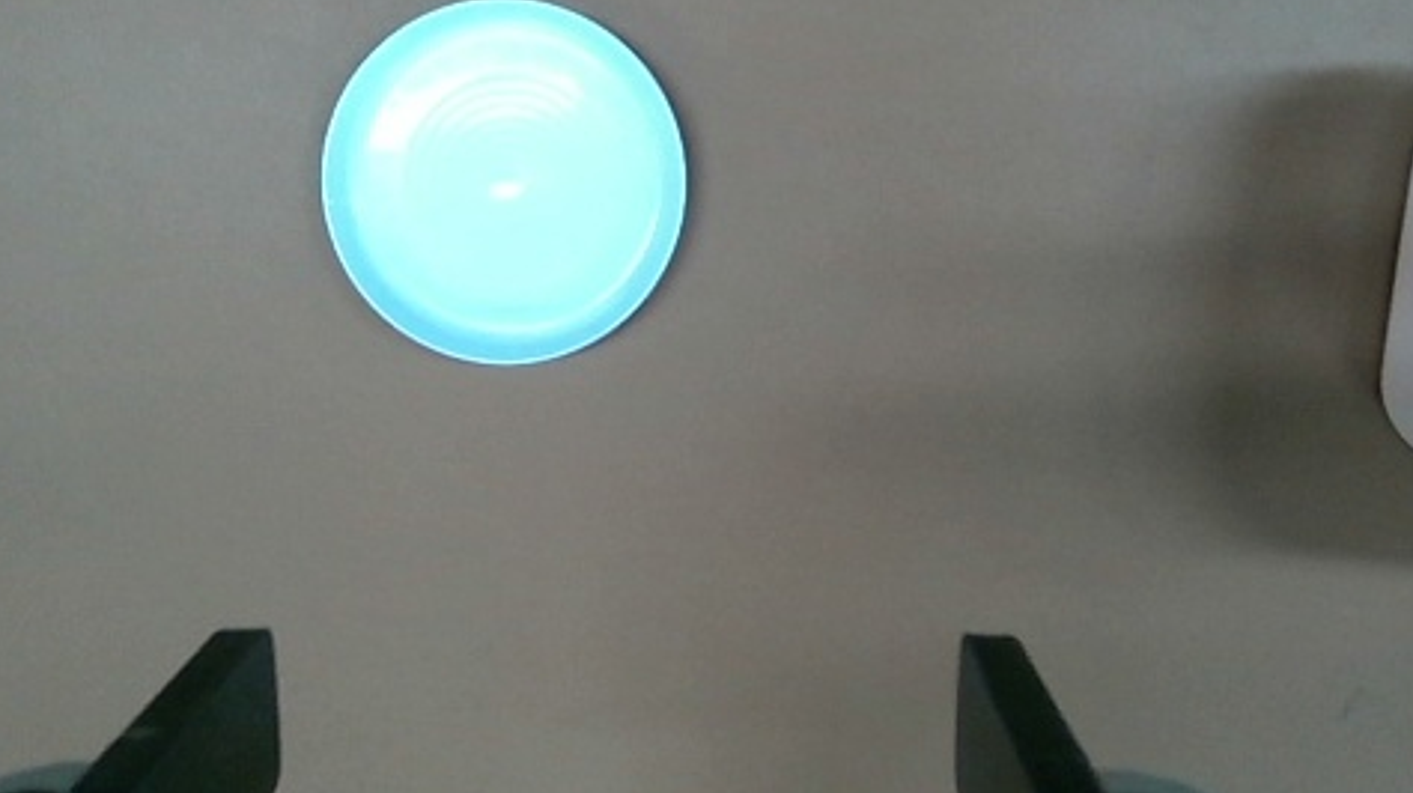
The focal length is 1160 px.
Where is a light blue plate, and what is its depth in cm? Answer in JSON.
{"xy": [508, 183], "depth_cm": 59.8}
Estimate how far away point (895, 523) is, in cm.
61.3
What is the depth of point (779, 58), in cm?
59.3
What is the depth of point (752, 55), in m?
0.594
